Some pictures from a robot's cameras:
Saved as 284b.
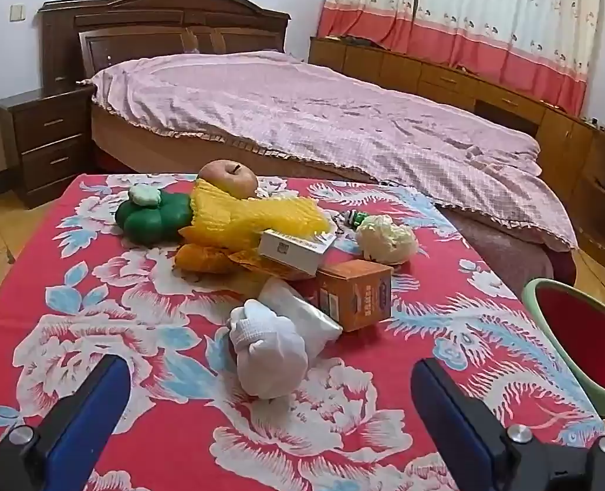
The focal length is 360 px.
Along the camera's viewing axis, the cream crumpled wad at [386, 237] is 14.5 inches out.
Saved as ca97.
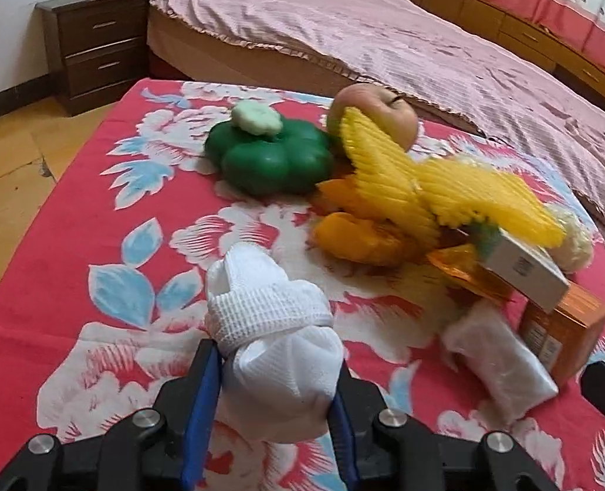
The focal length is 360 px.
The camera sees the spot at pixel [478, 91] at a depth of 29.1 inches.
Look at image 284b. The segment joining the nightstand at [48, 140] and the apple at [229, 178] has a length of 56.5 inches.
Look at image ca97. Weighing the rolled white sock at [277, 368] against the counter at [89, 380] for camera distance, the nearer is the rolled white sock.
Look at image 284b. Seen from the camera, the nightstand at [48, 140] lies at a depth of 50.5 inches.
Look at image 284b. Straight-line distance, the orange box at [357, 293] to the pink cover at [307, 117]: 38.2 inches.
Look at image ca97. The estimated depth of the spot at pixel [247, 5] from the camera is 40.1 inches.
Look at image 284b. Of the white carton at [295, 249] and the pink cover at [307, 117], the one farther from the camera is the pink cover.
